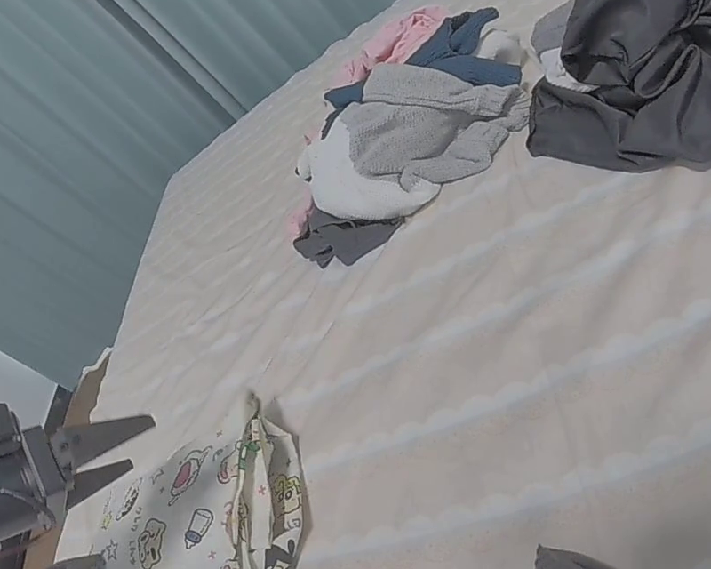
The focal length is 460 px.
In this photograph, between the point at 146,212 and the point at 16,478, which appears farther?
the point at 146,212

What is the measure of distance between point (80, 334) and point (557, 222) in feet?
7.04

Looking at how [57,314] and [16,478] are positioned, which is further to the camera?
[57,314]

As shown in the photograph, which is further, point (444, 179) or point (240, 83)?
point (240, 83)

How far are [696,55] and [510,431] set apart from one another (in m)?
0.35

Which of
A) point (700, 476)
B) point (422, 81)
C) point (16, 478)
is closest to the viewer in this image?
point (700, 476)

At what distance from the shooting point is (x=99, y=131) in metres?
1.42

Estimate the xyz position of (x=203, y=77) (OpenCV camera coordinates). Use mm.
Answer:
(-472, -666, 1363)

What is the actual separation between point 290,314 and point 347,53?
0.80 meters

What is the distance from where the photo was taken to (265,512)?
0.34 metres

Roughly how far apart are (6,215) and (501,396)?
1.89 meters

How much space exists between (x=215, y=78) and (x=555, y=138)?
123.7cm

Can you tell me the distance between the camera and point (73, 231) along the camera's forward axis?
1622 millimetres

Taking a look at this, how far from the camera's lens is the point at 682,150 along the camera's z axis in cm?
32.9

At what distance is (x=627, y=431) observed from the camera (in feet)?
0.84

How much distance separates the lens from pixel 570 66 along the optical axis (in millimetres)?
431

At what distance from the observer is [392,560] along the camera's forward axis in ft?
0.94

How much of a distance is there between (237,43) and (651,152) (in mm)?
1330

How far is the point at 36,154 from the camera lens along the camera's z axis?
139.7cm

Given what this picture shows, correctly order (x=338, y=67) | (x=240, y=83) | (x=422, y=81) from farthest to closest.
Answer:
(x=240, y=83)
(x=338, y=67)
(x=422, y=81)

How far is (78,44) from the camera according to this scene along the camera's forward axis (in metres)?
1.22

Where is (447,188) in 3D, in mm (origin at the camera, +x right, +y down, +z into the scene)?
(103, -107, 513)

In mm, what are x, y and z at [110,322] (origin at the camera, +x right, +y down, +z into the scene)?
(-1123, 160, 1934)
